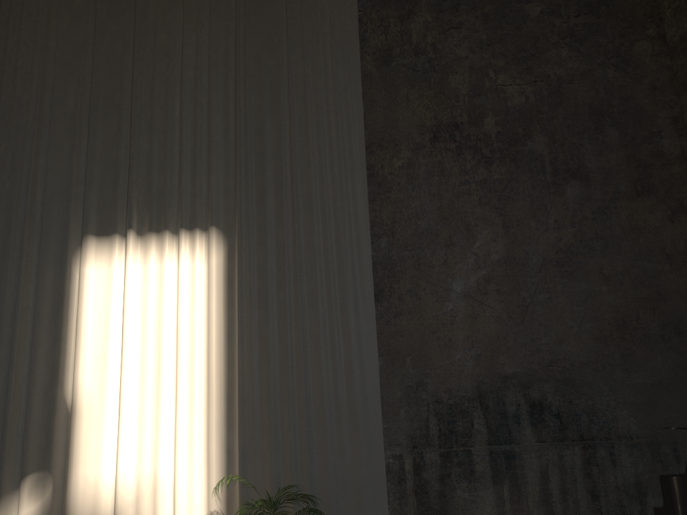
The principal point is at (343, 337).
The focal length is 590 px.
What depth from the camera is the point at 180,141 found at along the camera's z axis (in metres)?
7.64

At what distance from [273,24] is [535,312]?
5.13 meters

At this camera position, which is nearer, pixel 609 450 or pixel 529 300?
pixel 609 450

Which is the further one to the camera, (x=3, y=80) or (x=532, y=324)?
(x=3, y=80)

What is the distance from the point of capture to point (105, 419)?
6798mm

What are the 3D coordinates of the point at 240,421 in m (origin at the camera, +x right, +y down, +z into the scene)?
(-1.15, 0.94, 6.60)

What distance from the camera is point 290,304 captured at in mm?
6954

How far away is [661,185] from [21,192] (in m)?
8.01

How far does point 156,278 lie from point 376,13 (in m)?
4.64

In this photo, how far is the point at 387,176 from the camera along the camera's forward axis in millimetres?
7434

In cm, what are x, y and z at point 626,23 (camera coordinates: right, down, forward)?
(368, -408, 768)

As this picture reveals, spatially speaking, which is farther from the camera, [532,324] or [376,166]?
[376,166]

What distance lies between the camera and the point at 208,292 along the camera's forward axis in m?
7.09

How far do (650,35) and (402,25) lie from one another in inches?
126

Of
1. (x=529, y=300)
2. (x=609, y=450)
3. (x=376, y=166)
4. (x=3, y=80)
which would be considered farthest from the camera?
(x=3, y=80)

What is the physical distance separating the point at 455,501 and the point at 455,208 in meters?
3.49

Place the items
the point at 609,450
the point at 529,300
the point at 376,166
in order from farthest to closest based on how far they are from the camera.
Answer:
1. the point at 376,166
2. the point at 529,300
3. the point at 609,450

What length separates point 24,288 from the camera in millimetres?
7251

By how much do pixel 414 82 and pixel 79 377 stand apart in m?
5.60

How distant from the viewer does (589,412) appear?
21.6ft

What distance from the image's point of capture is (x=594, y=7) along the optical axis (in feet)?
25.5

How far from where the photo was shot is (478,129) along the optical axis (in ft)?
24.6

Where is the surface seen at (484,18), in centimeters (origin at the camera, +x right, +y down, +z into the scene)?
(188, -425, 785)
